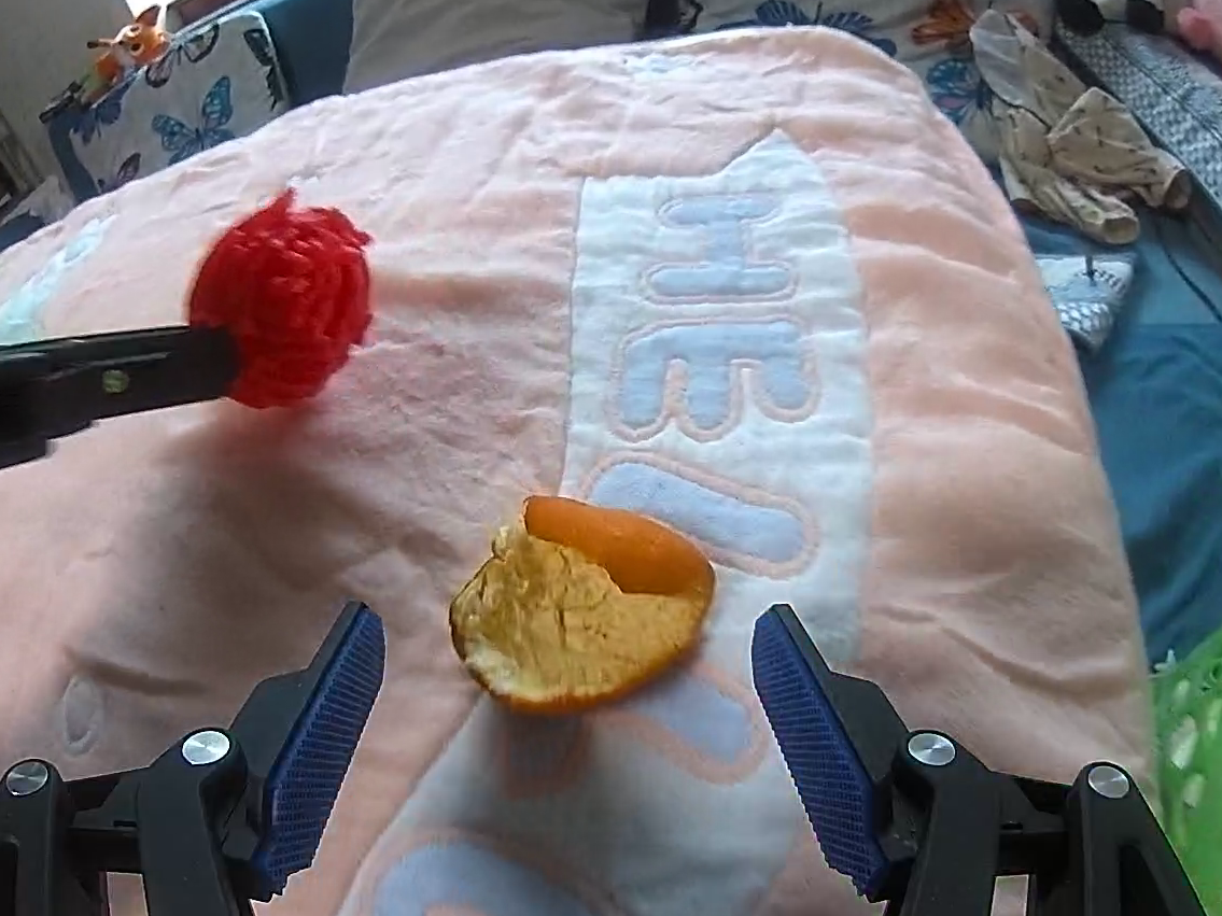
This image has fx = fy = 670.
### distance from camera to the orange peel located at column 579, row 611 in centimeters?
13.0 cm

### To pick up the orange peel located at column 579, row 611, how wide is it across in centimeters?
4.6 cm

